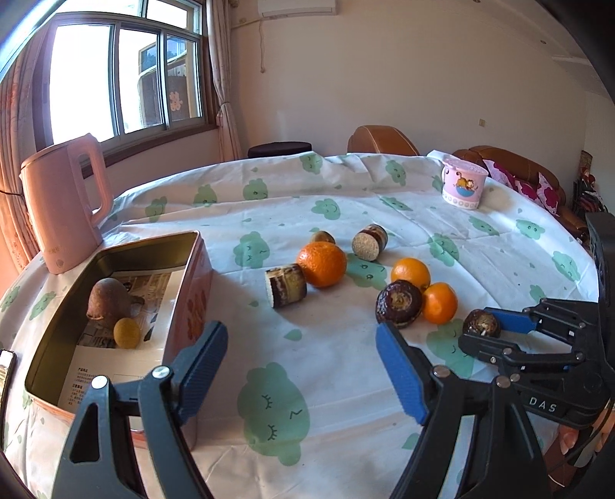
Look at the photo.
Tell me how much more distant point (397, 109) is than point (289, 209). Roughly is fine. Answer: 1.6 m
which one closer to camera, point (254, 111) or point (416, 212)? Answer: point (416, 212)
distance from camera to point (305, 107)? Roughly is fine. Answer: 2.1 m
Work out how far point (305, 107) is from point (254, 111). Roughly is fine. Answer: 0.6 m
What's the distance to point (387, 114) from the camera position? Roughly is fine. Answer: 2.0 m
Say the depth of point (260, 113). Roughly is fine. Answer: 2.1 m
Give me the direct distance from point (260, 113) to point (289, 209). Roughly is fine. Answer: 2.4 m
